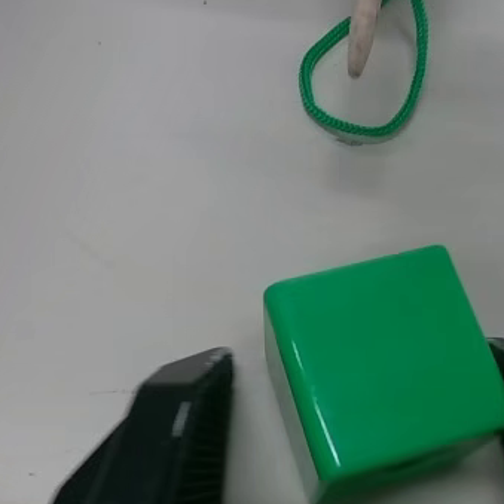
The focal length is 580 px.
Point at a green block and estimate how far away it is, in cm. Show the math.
Location: (385, 363)
Edges: (281, 409), (478, 327)
Apparent size = sqrt((478 - 281)^2 + (409 - 327)^2) = 213 px
Actual size: about 3.2 cm
Depth = focal length * actual size / apparent size = 580 * 3.2 / 213 = 8.7 cm
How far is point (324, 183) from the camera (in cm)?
12.2
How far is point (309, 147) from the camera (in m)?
0.125
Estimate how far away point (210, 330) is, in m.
0.107
